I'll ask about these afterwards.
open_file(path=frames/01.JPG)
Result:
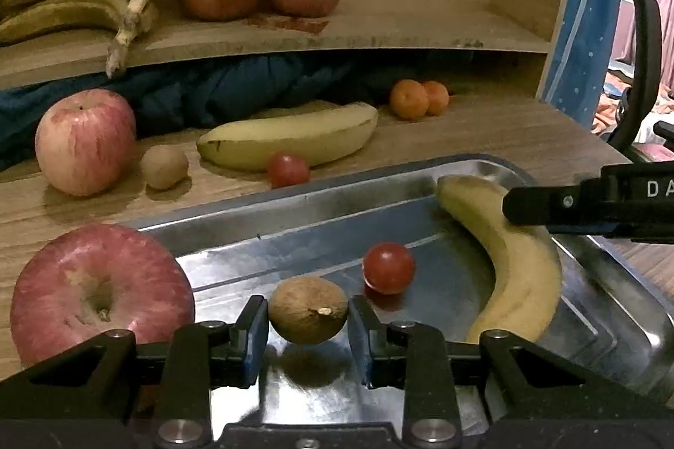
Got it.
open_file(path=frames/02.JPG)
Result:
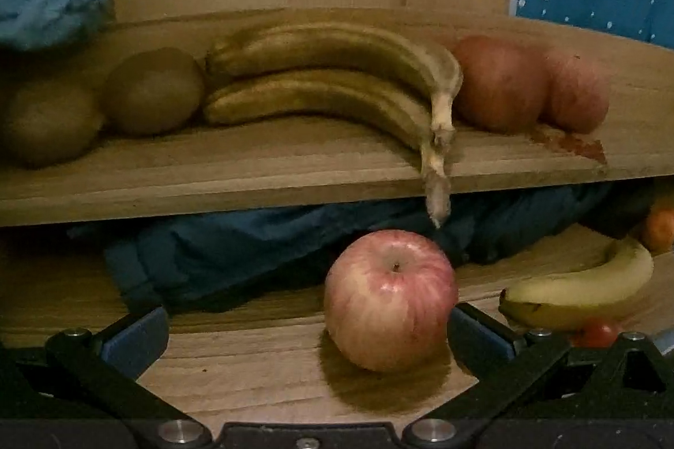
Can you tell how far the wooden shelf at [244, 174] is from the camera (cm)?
21.4 centimetres
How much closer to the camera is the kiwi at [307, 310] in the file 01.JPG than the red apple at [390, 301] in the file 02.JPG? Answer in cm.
2.3 centimetres
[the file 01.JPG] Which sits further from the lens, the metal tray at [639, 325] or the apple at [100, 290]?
The metal tray
